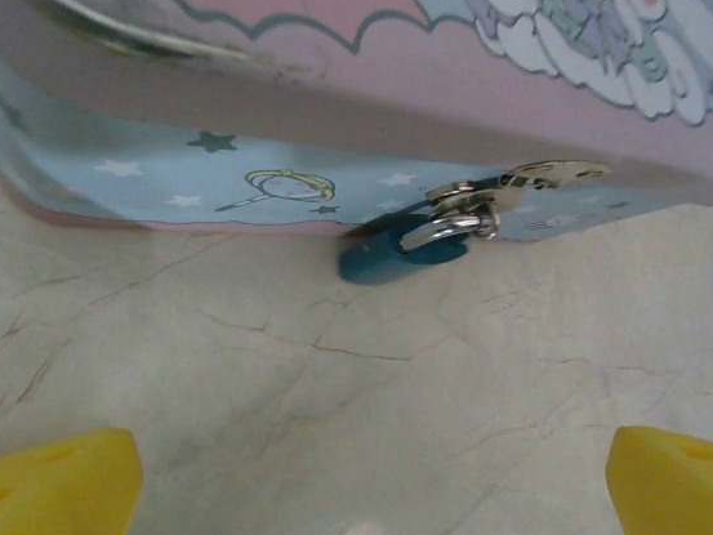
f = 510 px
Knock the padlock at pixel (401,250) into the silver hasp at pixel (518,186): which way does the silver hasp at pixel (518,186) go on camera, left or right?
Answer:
right
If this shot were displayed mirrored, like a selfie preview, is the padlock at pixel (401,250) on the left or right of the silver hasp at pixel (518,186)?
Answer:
right
